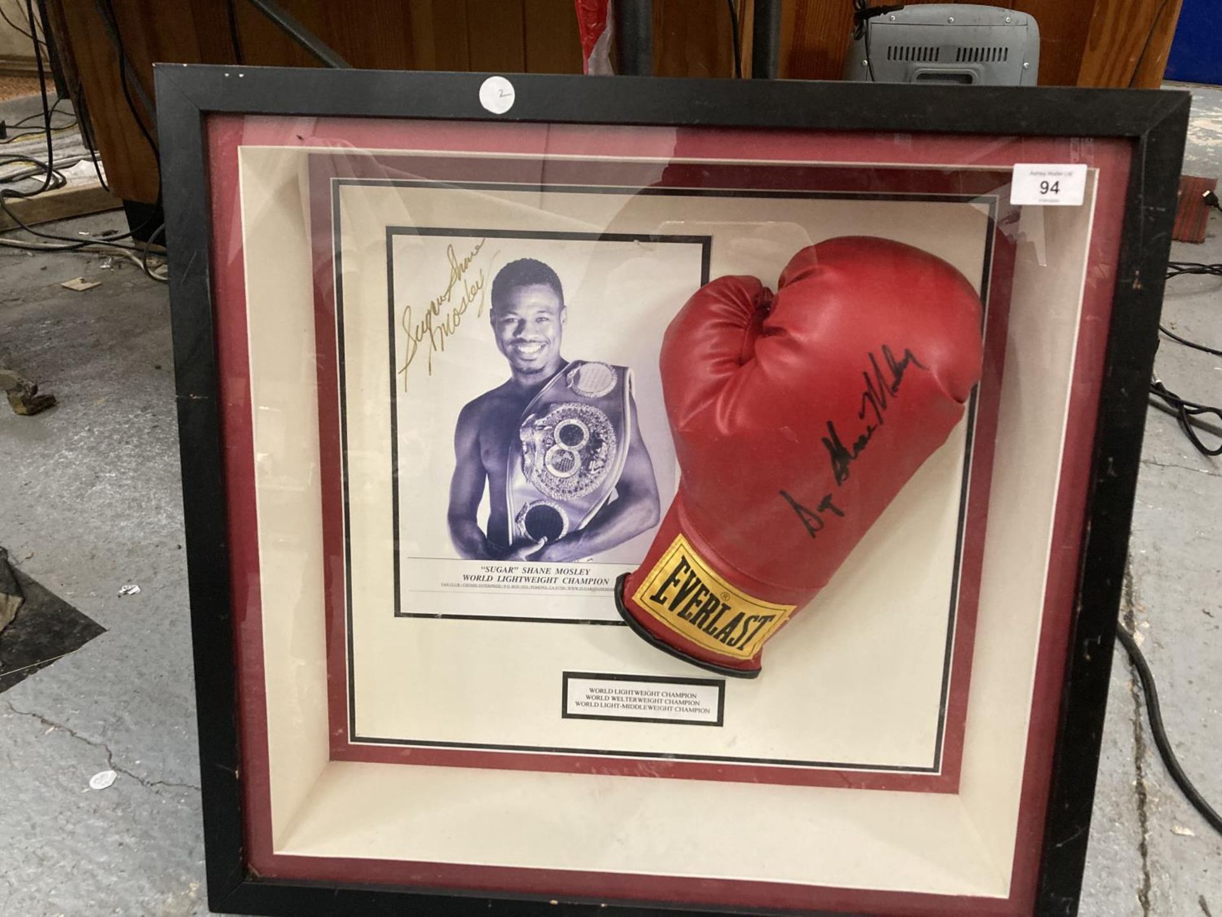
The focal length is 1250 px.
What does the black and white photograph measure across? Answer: 18.1 centimeters.
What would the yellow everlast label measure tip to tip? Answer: 8.8 centimeters.
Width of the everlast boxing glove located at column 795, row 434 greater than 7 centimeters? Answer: Yes.
